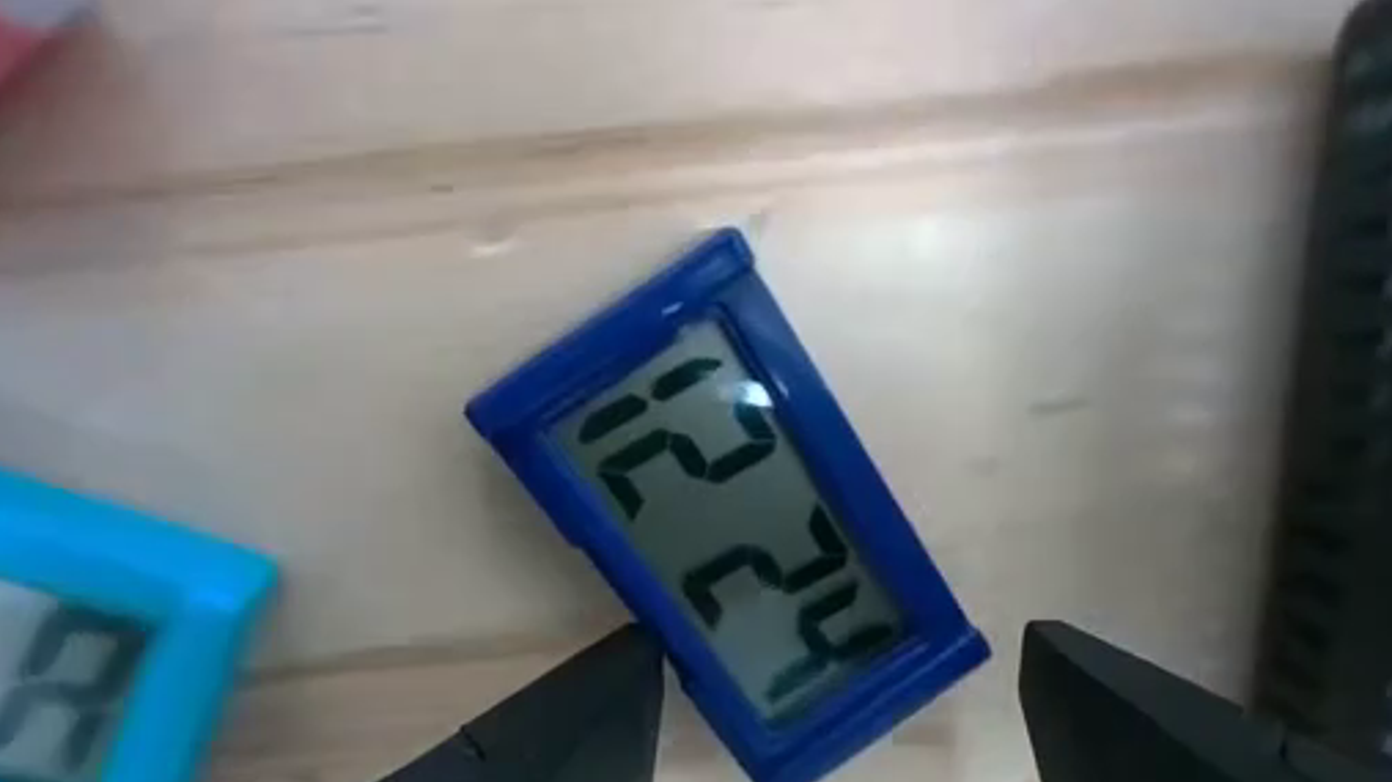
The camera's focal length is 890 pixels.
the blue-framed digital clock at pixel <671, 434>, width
about 3.3 centimetres
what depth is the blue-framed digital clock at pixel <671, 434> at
about 10.2 centimetres
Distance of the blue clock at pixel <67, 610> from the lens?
about 8.8 centimetres
